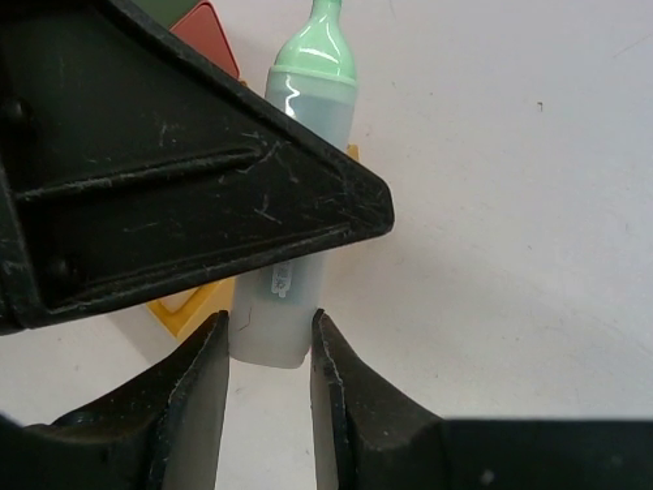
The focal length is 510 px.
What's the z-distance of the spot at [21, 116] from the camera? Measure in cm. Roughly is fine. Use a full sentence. From where the picture was taken, the spot at [21, 116] is about 9 centimeters away.
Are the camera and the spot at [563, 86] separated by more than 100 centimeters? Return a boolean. False
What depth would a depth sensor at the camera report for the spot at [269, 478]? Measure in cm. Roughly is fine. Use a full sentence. The distance from the camera to the spot at [269, 478] is 33 centimeters.
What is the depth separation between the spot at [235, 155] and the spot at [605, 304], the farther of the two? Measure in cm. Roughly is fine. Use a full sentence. Along the optical axis, the spot at [605, 304] is offset behind the spot at [235, 155] by 23 centimeters.
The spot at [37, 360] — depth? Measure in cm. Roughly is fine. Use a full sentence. As far as I can tell, the spot at [37, 360] is 41 centimeters from the camera.
